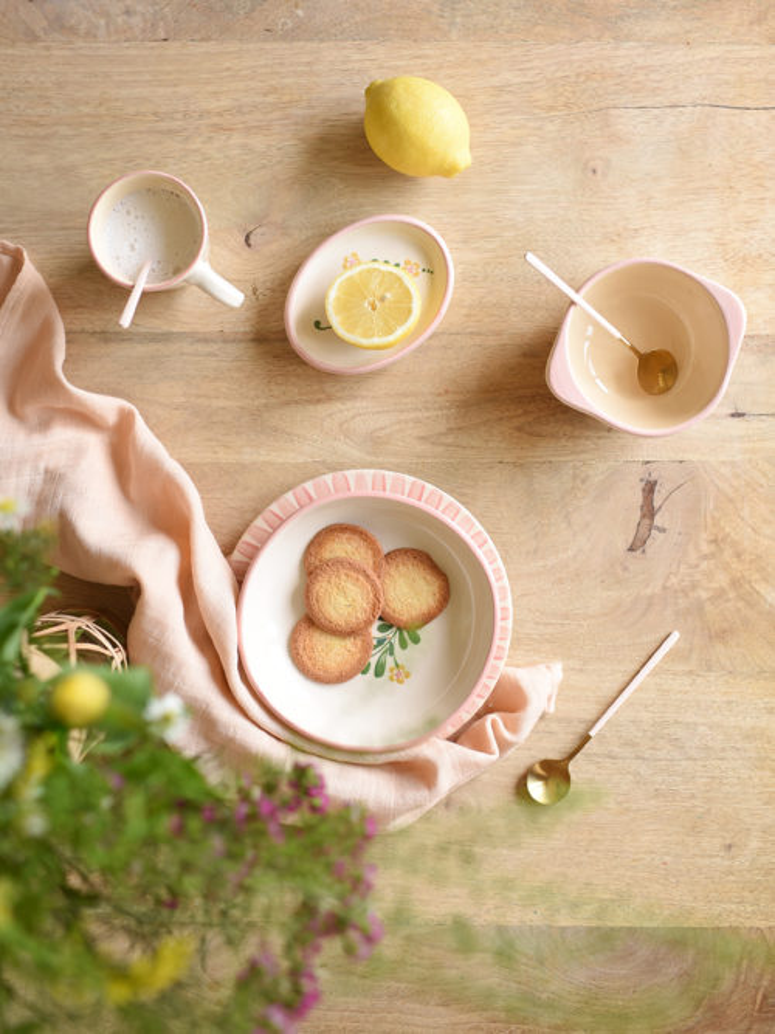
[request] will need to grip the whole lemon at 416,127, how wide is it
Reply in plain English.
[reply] The whole lemon at 416,127: about 2.3 inches.
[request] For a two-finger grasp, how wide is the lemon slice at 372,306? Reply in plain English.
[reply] My estimate is 2.4 inches.
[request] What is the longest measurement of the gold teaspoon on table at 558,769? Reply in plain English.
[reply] About 5.9 inches.
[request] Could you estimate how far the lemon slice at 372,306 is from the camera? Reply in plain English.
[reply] Estimated at 36.7 inches.
